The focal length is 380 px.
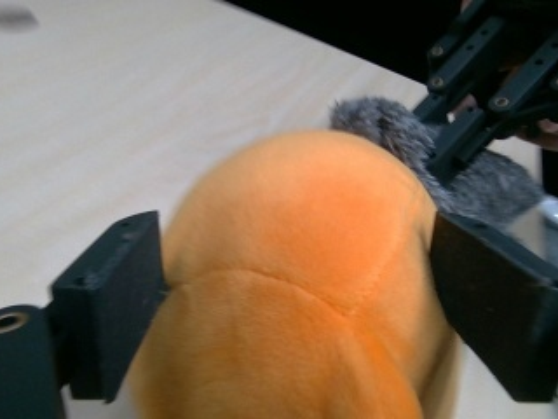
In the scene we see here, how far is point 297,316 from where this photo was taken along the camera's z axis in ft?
0.280

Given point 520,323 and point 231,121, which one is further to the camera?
point 231,121

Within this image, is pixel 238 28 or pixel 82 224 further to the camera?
pixel 238 28

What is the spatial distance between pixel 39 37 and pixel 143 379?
37.6 cm

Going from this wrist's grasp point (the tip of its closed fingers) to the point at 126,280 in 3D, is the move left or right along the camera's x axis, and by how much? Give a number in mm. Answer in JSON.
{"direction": "left", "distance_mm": 34}

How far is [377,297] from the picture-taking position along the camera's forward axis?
89 millimetres

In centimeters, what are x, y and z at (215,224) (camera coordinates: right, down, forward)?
(-1.7, 0.4, 9.9)

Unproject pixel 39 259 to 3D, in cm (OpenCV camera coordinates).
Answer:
(-12.3, 2.6, 18.8)

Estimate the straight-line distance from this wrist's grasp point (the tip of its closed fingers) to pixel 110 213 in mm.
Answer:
147

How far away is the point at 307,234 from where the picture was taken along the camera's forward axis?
9.3 cm

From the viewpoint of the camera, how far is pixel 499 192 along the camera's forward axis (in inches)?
7.07

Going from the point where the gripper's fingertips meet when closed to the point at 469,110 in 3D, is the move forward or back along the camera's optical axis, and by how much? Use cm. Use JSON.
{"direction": "forward", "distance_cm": 5.3}

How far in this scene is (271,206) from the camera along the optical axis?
0.097 meters

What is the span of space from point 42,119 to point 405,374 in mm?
285

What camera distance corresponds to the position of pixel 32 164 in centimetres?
23.2

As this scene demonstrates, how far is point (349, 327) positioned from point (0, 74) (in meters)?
0.344

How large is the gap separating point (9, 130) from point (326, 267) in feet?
0.856

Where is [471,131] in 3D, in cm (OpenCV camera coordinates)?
(8.2, -3.3, 16.4)

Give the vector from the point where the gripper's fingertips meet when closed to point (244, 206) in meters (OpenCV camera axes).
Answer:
(-0.013, -0.008, -0.016)

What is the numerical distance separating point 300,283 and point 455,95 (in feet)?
0.494

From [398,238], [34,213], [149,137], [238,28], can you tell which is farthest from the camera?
[238,28]

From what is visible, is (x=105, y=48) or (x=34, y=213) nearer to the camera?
(x=34, y=213)

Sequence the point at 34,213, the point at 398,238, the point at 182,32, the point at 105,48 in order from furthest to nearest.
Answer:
1. the point at 182,32
2. the point at 105,48
3. the point at 34,213
4. the point at 398,238

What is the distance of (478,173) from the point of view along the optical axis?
0.581 ft

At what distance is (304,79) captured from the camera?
39.8 centimetres

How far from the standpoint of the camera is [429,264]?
0.331ft
